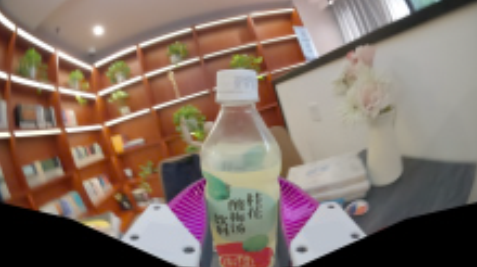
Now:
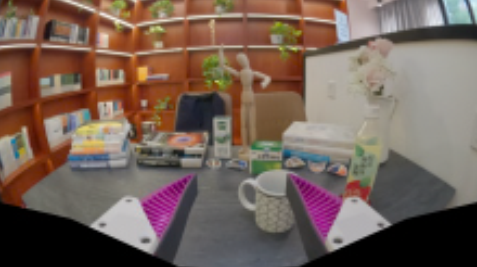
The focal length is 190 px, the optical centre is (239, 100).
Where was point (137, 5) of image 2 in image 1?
[94, 73]
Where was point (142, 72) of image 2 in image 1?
[117, 142]
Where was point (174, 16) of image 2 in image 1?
[132, 77]
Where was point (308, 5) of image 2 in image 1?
[261, 27]
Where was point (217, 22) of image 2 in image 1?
[176, 72]
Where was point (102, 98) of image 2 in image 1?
[86, 177]
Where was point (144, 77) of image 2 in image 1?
[120, 146]
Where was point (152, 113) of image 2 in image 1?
[139, 181]
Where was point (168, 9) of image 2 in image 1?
[124, 71]
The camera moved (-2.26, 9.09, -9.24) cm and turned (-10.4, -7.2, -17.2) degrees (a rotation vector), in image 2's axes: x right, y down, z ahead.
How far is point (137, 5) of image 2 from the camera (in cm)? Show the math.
In image 1: (94, 73)
Lens distortion: too large to triangulate
Depth ≈ 226.9 cm
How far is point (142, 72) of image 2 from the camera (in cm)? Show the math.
In image 1: (117, 142)
Lens distortion: too large to triangulate
Depth ≈ 249.1 cm
